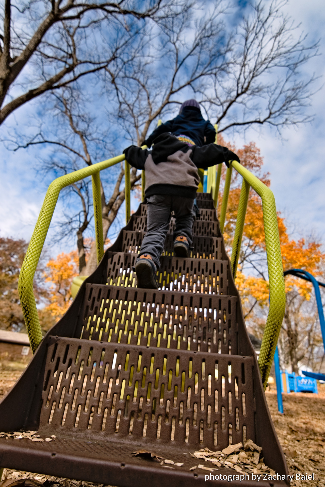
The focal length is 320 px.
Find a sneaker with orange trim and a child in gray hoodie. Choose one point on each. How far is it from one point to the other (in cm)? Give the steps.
Sneaker with orange trim: at (146, 272), depth ≈ 124.7 cm
Child in gray hoodie: at (170, 196), depth ≈ 156.3 cm
Difference in the image plane ≈ 36.0 cm
Depth difference = 156.3 - 124.7 = 31.6 cm
Total distance = √(difference in the image plane² + depth difference²) = √(36.0² + 31.6²) = 47.9 cm
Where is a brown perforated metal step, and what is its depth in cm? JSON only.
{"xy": [146, 395], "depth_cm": 91.2}
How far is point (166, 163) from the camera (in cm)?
158.0
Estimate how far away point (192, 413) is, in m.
0.876
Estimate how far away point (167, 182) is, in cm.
152.7
